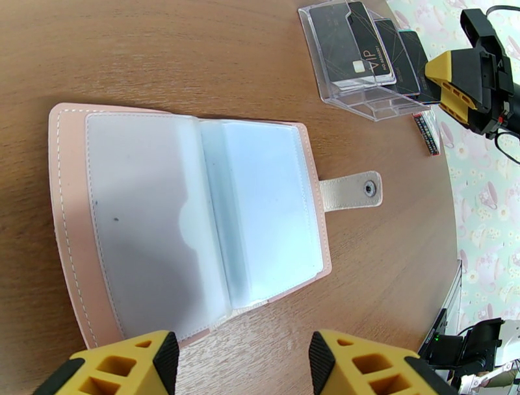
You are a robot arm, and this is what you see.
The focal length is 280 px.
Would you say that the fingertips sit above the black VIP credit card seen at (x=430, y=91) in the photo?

No.

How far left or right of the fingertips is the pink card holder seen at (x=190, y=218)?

It's 3 cm left.

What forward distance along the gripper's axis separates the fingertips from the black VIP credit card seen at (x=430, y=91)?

About 16 cm along the axis.

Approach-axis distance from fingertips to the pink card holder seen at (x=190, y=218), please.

4 cm ahead.

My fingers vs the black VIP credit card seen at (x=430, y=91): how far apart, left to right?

Roughly 17 cm right for the black VIP credit card seen at (x=430, y=91).

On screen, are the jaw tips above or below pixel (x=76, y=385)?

The jaw tips appear above pixel (x=76, y=385) in the image.

